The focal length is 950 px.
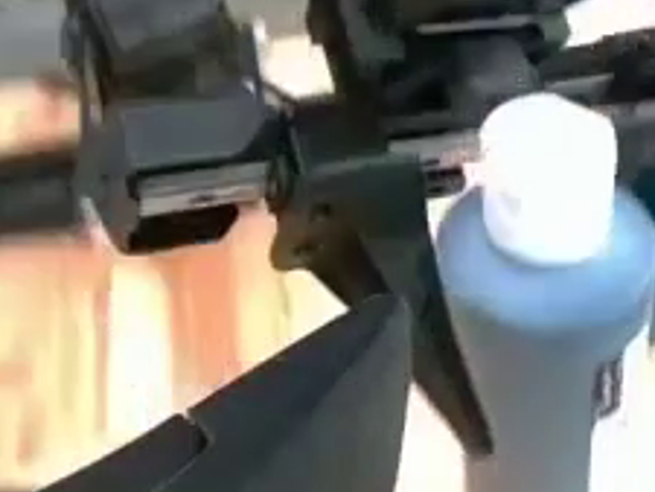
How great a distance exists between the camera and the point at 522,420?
0.721ft

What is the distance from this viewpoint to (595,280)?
0.623ft

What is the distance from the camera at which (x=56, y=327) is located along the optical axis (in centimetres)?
60.2

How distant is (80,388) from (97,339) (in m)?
0.034

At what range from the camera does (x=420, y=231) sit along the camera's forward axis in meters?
0.239

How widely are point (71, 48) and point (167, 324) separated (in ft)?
0.560

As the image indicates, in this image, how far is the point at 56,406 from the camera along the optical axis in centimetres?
55.8

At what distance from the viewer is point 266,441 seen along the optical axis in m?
0.074

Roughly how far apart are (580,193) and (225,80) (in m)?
0.471

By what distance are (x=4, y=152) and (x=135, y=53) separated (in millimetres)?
181

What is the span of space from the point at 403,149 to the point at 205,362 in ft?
1.089

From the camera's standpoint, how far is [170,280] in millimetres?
615

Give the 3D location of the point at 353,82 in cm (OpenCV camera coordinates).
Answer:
(0.8, -4.4, 25.8)

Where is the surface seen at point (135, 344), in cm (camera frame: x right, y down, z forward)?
(-10.3, 5.4, 58.2)

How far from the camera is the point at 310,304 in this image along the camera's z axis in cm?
58.0

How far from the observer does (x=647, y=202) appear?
0.495 m

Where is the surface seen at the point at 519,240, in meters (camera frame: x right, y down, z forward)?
(0.039, -0.001, 0.190)
